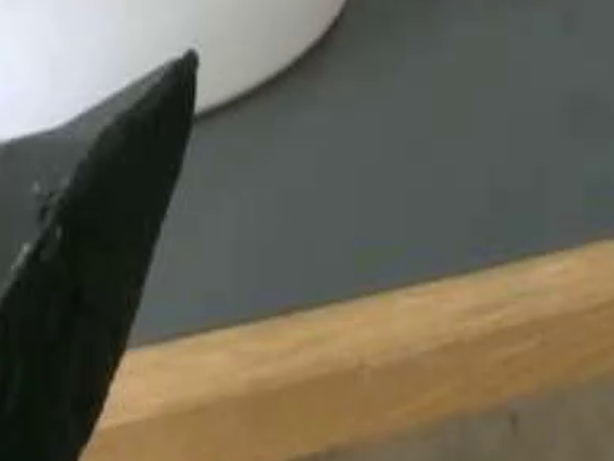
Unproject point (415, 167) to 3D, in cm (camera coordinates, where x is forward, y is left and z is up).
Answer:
(24.1, -3.4, 1.5)

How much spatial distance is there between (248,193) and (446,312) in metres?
0.07

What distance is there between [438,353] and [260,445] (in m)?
0.05

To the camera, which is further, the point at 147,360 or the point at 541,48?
the point at 541,48

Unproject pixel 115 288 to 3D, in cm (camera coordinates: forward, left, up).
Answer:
(10.9, 2.5, -0.5)

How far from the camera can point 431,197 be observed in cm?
23.0

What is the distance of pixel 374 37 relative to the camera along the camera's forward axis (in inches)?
11.56

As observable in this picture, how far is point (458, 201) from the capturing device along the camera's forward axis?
0.23 m

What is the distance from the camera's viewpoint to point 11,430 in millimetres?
87

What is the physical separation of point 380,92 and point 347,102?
13 mm

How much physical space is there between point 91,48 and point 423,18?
5.27 inches

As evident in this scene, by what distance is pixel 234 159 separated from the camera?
0.817ft

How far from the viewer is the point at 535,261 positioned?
20.8 cm

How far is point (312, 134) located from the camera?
0.838 ft

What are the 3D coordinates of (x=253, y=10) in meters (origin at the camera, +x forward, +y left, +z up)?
(0.241, 0.016, 0.051)

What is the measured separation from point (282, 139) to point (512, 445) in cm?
105.4

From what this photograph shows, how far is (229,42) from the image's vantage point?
0.795ft

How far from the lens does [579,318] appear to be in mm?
202

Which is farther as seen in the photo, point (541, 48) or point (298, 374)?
point (541, 48)

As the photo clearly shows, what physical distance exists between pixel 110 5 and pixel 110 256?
12.2cm
